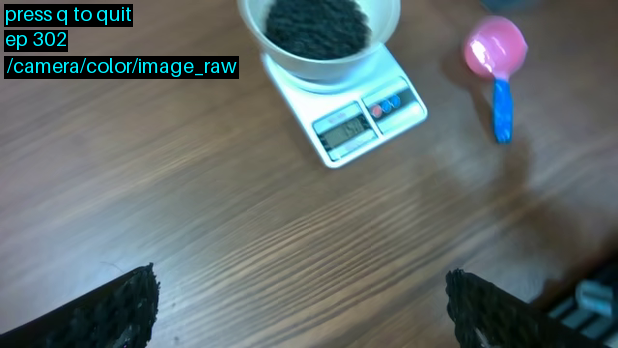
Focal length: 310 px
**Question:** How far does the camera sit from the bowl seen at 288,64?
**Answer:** 13.0 inches

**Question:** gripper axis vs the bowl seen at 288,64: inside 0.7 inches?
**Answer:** No

